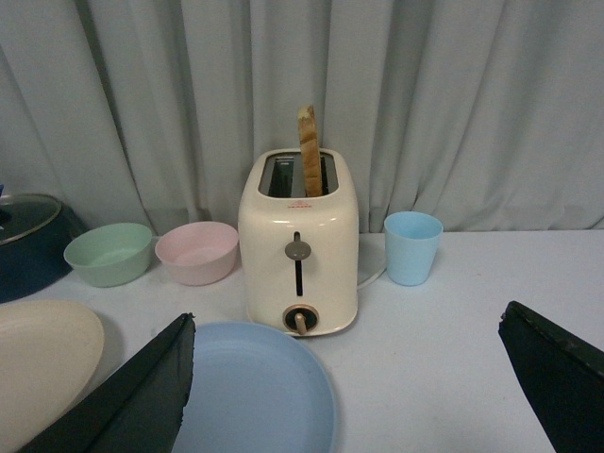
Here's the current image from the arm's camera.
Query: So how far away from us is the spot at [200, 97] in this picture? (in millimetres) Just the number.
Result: 485
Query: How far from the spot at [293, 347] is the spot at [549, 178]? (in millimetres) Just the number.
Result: 465
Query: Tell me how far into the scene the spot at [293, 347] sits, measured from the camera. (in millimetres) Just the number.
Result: 401
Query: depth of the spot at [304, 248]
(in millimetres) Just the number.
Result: 356
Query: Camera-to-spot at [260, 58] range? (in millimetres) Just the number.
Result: 454
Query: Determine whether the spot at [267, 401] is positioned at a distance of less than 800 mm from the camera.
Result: Yes
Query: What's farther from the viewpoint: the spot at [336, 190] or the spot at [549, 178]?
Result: spot at [549, 178]
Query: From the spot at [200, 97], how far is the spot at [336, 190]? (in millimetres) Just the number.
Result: 228
